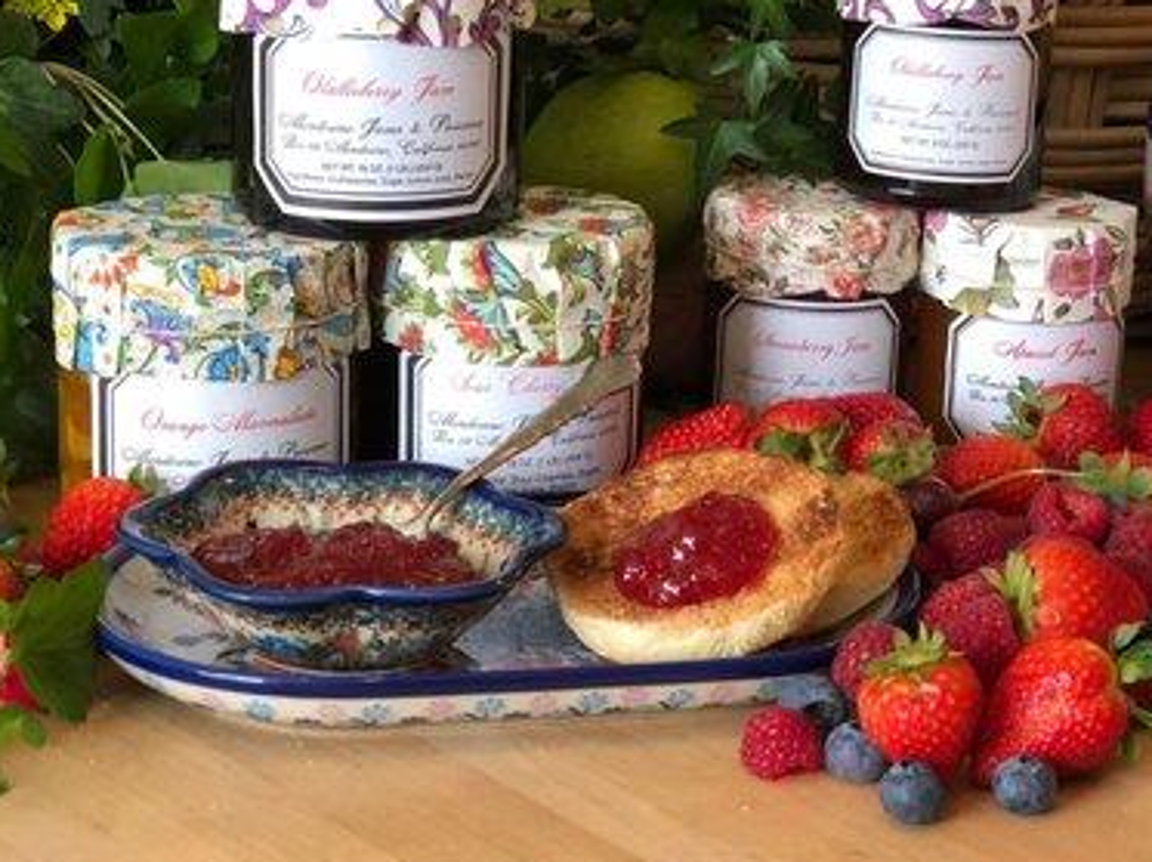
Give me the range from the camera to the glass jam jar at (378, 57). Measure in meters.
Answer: roughly 1.23 m
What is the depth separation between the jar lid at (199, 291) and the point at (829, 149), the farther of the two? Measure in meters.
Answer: roughly 0.19 m
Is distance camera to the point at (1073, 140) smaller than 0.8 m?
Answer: no
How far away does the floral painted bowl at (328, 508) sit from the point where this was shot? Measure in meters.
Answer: roughly 1.17 m
